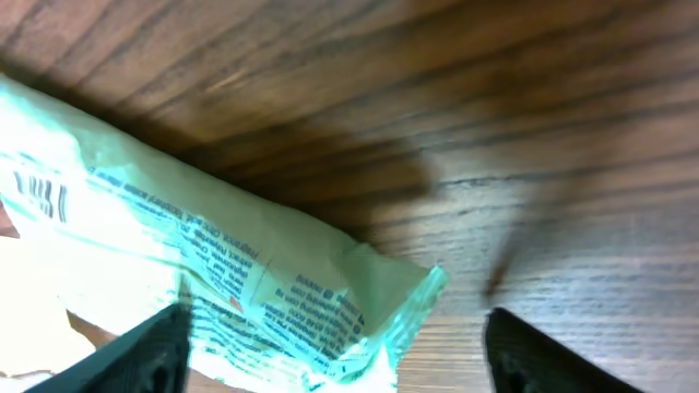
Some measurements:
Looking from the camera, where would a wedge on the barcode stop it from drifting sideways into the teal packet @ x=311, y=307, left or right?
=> right
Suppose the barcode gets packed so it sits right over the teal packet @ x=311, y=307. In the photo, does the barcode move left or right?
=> right
